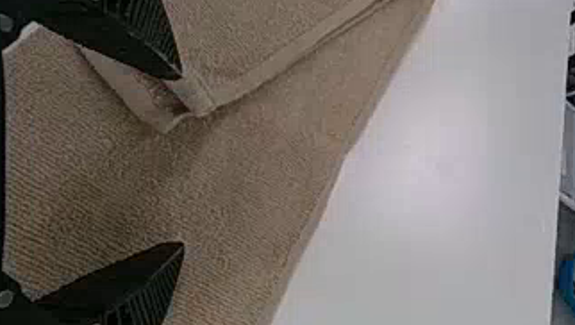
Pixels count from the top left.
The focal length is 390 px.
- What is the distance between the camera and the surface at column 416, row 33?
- 0.318 meters
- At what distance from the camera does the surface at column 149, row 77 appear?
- 0.210 meters
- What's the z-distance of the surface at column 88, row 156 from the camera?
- 0.198 meters
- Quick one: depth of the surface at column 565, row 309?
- 1.571 meters
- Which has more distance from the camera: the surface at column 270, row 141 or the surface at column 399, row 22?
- The surface at column 399, row 22
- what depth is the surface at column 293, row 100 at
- 0.250 meters
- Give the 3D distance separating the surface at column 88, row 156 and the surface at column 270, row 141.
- 0.095 meters
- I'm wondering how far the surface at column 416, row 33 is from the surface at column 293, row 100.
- 0.144 meters
